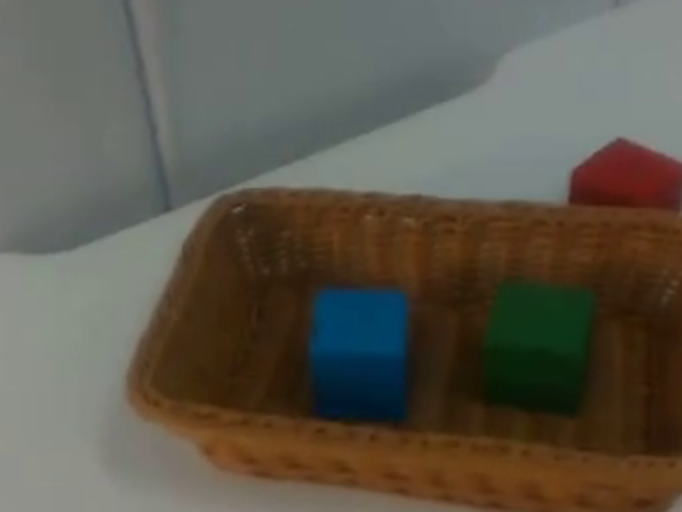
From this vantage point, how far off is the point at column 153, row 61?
785mm
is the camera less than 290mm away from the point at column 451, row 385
No
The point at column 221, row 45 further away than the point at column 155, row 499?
Yes
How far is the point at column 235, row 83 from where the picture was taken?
828mm
